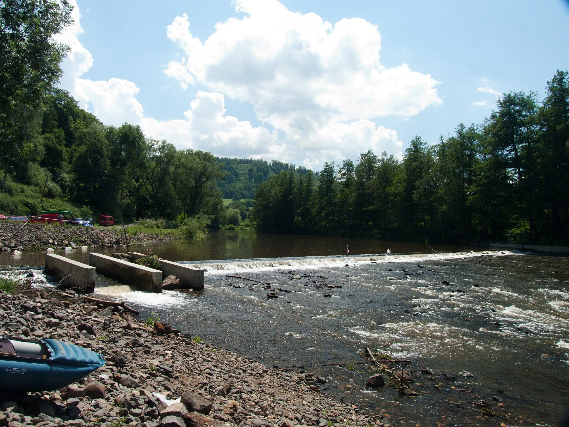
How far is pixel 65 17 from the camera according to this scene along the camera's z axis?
11.9m

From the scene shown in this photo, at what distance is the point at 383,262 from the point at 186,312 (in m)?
20.8

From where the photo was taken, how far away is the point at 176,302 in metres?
13.6

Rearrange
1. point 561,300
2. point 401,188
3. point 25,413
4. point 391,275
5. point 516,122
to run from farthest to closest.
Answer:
point 401,188, point 516,122, point 391,275, point 561,300, point 25,413

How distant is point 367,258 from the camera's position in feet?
98.1

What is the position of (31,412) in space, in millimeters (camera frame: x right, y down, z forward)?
(-3010, 2368, 4051)

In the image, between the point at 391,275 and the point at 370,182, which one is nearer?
the point at 391,275

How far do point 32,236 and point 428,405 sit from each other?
104ft

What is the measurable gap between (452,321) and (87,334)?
11.6m

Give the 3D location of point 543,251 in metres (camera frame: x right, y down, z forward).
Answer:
(31.53, 4.65, 41.44)

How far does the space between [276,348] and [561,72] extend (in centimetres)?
5091

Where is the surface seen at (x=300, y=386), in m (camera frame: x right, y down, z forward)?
(0.33, 3.57, 7.03)

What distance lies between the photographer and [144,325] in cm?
976

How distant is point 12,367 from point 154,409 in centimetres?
178

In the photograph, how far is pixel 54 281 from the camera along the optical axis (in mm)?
15805

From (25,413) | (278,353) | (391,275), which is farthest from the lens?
(391,275)

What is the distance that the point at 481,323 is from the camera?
1224 cm

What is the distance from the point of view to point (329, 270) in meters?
23.8

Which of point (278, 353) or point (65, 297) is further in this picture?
point (65, 297)

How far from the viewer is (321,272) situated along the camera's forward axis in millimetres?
22672

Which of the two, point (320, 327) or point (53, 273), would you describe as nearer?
point (320, 327)

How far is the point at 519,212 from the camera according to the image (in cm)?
4656

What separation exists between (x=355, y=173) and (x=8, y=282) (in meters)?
73.2
